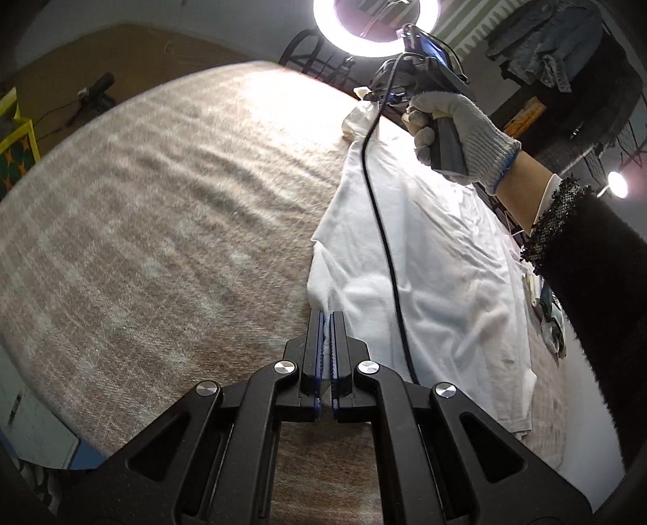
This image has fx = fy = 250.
Of pixel <161, 279> and pixel <454, 203>, the more remote from the camera is pixel <454, 203>.
Measured from the camera, pixel <190, 202> is 17.3 cm away.
The z-distance from the camera to pixel <390, 461> is 4.3 cm.
The camera's distance to pixel <357, 152> comes out to 31.4 cm.
